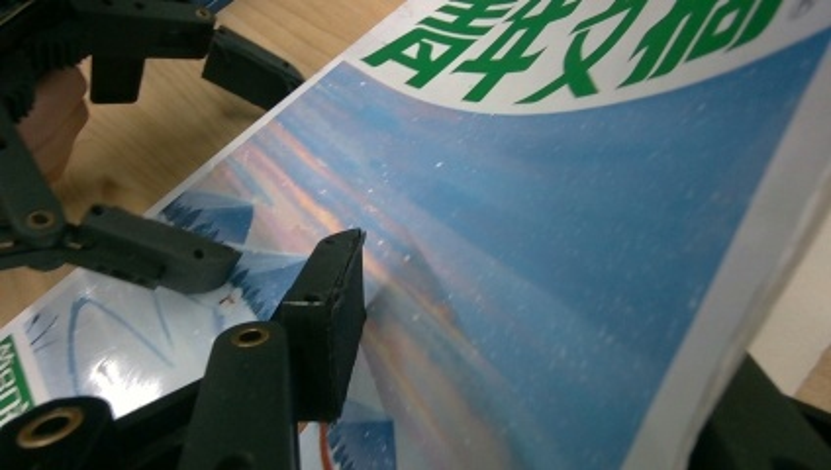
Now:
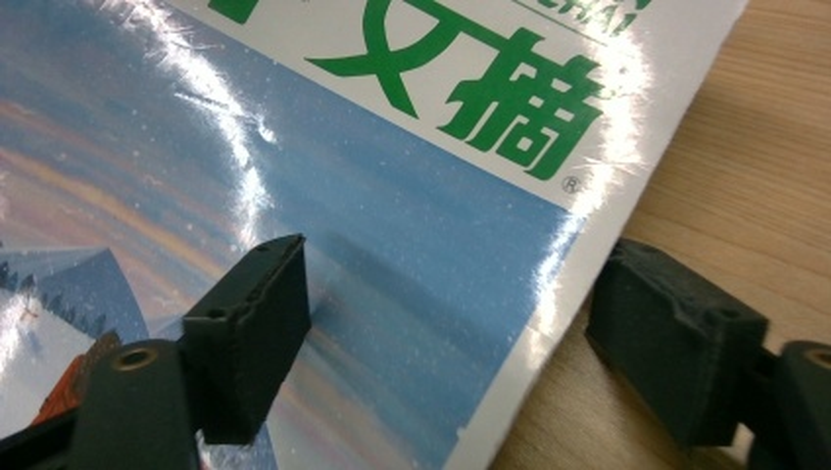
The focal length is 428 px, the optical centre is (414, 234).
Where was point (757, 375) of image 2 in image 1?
on the gripper
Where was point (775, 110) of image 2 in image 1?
out of view
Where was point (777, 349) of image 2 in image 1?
out of view
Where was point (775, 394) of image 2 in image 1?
on the gripper
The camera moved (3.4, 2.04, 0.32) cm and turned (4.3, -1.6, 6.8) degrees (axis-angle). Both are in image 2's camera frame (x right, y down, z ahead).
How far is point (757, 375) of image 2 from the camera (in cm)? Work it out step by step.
Match in image 1: it moves with the camera, so can't triangulate
Depth by eye ≈ 6.2 cm
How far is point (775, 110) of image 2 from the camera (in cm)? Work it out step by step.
Match in image 1: out of view, so can't triangulate
Depth by eye ≈ 11.8 cm
